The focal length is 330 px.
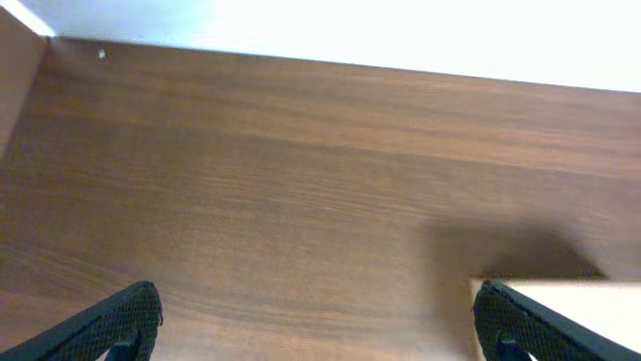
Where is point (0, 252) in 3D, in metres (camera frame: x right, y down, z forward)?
(-0.475, 0.104, 0.476)

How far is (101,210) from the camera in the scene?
489 millimetres

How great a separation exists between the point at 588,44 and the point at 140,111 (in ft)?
2.188

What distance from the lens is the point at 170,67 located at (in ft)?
1.808

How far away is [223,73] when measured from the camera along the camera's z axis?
546mm

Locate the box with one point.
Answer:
(561, 311)

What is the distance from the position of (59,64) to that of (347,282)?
1.991 feet

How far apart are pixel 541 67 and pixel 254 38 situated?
446mm

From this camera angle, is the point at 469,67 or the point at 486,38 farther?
the point at 469,67

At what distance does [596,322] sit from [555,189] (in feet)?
0.671

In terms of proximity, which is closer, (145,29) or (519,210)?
(519,210)

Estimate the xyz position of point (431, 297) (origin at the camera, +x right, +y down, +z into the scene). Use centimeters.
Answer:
(15.0, 16.0, 44.8)

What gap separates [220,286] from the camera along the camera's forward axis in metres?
0.458

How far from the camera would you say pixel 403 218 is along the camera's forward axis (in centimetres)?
47.7

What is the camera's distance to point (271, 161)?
1.651ft

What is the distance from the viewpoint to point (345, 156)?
50.3cm

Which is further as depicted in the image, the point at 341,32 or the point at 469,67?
the point at 469,67

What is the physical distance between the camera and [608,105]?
20.35 inches
